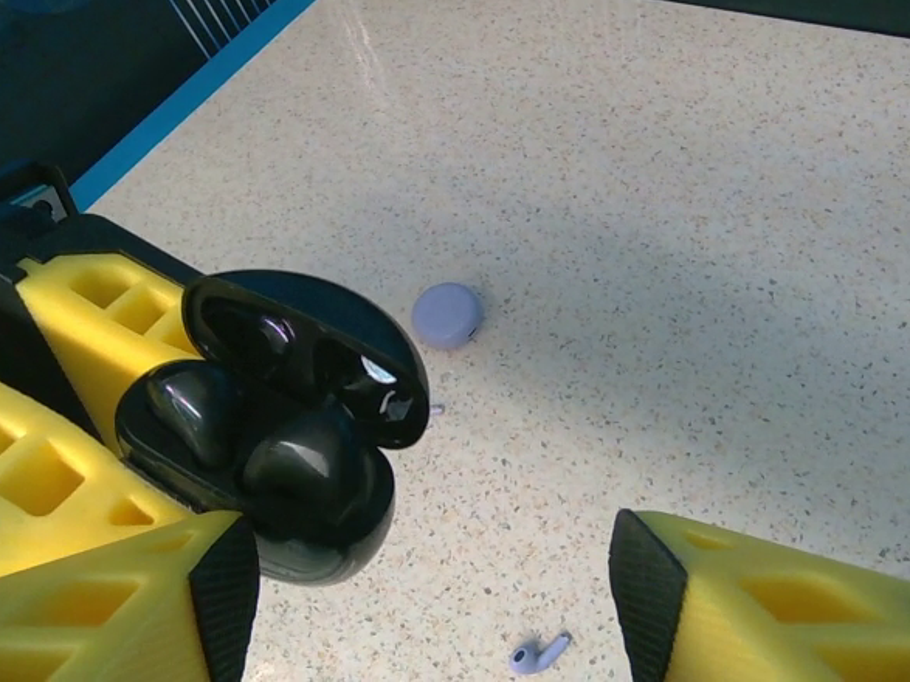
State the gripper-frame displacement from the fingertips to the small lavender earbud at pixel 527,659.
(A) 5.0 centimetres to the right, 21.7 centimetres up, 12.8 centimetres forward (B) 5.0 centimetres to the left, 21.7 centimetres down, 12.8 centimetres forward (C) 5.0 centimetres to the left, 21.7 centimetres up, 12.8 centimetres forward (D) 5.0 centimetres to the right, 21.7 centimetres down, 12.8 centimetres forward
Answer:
D
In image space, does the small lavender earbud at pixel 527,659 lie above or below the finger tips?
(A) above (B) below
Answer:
B
